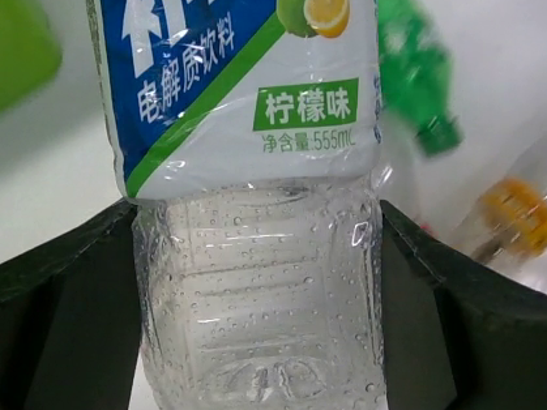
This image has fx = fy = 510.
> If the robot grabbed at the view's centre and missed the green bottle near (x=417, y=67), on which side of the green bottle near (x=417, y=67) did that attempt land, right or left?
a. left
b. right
a
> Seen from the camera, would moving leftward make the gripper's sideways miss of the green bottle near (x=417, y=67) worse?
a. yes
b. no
a
